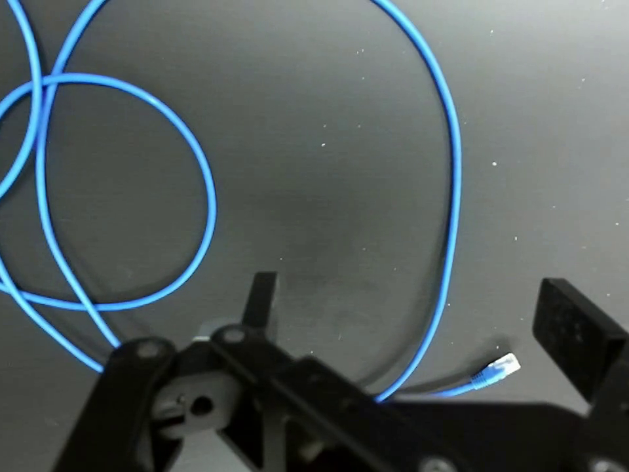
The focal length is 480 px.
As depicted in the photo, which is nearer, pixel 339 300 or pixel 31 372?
pixel 339 300

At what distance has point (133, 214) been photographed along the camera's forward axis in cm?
37.7

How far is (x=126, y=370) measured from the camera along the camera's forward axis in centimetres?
10.0

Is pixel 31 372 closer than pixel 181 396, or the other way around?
pixel 181 396

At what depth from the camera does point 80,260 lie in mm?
395

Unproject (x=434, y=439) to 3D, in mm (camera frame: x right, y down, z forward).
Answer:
(19, 32, 75)

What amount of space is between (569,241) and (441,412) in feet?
1.014

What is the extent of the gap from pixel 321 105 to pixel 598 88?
18.4cm

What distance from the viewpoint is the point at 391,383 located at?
0.412m

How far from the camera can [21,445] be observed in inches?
18.75

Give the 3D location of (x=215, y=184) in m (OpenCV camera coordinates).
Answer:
(-0.075, -0.039, 0.363)

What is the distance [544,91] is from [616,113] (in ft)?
0.164

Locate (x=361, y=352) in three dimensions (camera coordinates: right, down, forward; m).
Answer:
(0.039, 0.098, 0.403)

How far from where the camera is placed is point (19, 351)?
0.433 metres

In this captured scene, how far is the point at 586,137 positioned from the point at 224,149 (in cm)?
25.3

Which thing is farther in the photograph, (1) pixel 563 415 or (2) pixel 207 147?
(2) pixel 207 147

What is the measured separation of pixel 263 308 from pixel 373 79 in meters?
0.240

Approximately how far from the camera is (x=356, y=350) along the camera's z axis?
0.403 meters

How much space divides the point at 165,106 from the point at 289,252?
140 millimetres

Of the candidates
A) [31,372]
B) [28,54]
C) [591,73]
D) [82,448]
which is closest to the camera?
[82,448]

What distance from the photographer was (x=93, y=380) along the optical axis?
17.32 inches

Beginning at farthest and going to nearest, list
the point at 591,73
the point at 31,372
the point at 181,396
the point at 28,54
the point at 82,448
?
1. the point at 31,372
2. the point at 28,54
3. the point at 591,73
4. the point at 181,396
5. the point at 82,448

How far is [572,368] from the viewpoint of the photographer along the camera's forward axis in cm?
13.7
